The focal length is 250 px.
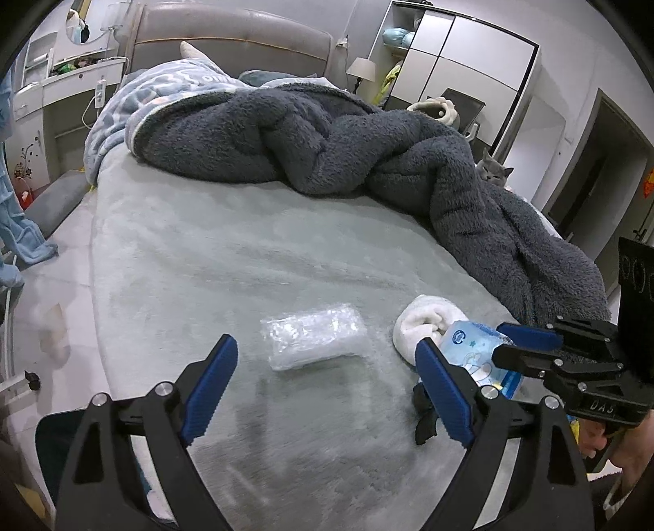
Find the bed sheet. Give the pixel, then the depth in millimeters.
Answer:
[229,253], 217 millimeters

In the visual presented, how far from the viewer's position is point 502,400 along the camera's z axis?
5.9cm

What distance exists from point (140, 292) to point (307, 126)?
286 millimetres

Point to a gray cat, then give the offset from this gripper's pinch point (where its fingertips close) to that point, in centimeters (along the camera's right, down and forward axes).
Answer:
(493,172), offset (47.6, -31.2, 42.2)

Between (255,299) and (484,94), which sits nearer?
(255,299)

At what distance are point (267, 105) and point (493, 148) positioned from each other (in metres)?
1.981

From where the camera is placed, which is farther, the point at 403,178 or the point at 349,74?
the point at 349,74

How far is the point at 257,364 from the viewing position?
15.3cm

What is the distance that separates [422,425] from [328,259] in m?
0.170

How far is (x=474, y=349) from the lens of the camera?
146 millimetres

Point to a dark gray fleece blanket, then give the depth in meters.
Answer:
[327, 138], 0.349 meters

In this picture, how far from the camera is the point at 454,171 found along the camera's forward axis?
0.939ft

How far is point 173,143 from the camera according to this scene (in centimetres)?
26.2

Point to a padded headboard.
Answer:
(232, 36)

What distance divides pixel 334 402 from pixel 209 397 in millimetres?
96

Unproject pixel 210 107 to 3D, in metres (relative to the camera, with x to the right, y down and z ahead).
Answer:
(-0.164, -0.234, 0.278)

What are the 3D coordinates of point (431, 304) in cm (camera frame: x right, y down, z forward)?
(8.4, 2.7, 18.5)

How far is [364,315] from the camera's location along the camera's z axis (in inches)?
8.22

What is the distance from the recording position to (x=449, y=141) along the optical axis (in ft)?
0.969

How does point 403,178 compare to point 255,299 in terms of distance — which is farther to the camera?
point 403,178

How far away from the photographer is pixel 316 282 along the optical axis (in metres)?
0.220
